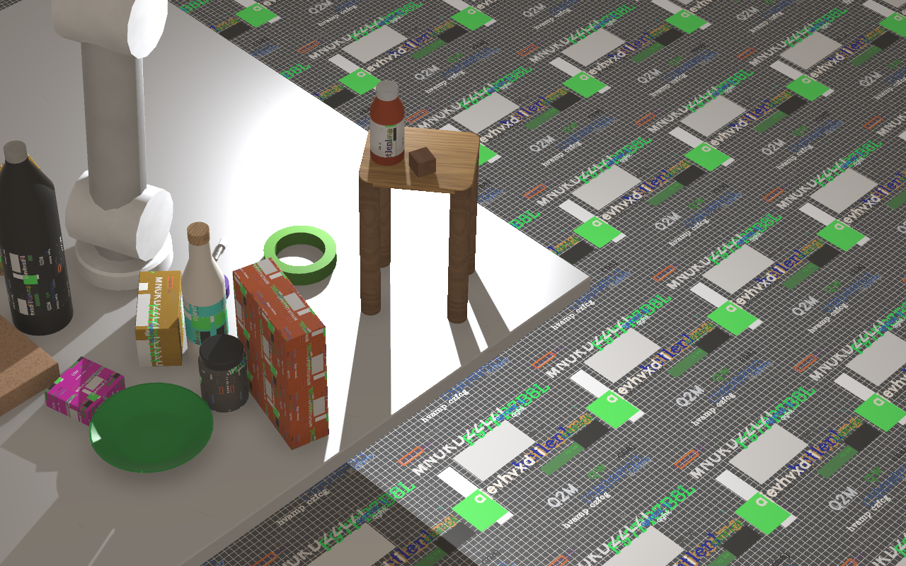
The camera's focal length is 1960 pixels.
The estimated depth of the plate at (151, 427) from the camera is 8.8 feet.
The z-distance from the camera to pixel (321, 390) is 8.6 feet.
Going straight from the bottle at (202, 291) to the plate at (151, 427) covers 0.7 feet.
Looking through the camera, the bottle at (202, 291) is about 8.8 feet away.
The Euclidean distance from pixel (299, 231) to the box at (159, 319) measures 1.0 feet.
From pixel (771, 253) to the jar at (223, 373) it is 5.4 feet.
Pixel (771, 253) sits 13.1 feet from the camera.
